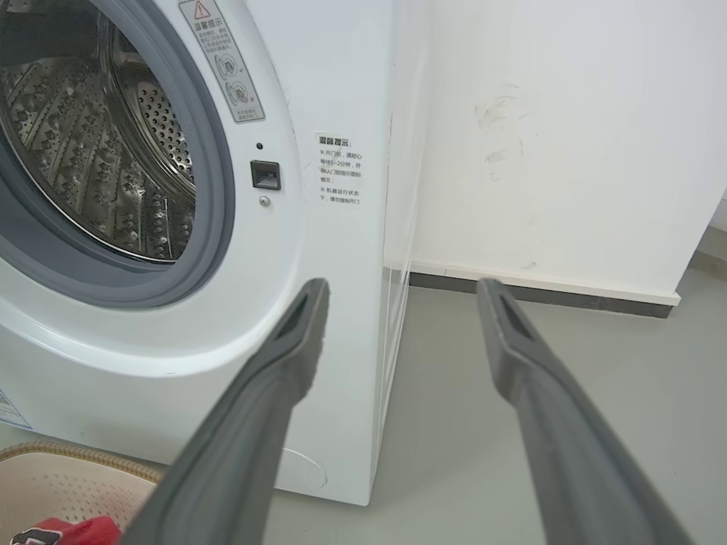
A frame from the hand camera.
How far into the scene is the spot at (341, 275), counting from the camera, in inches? 12.4 in.
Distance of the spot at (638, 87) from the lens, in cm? 67.3 cm.
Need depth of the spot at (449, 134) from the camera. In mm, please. 809 mm.
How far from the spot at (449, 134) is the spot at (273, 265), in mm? 613 mm.
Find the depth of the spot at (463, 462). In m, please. 0.596 m.
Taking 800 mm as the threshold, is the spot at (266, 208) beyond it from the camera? No.
